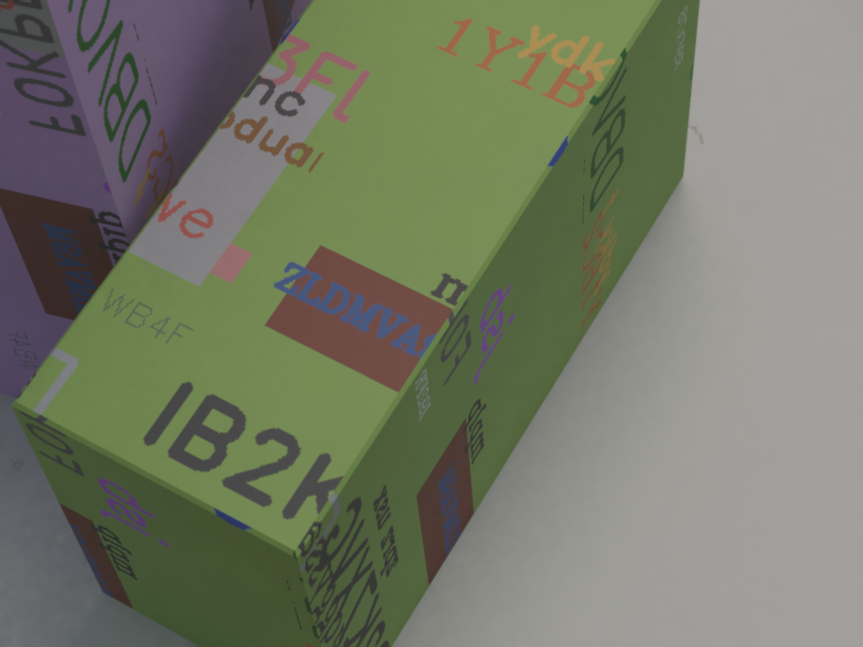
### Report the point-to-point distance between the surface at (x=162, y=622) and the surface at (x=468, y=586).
Roughly 6.6 cm.

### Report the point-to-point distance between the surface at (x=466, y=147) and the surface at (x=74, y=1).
Roughly 8.8 cm.

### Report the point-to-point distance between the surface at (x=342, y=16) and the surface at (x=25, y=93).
Roughly 7.9 cm.

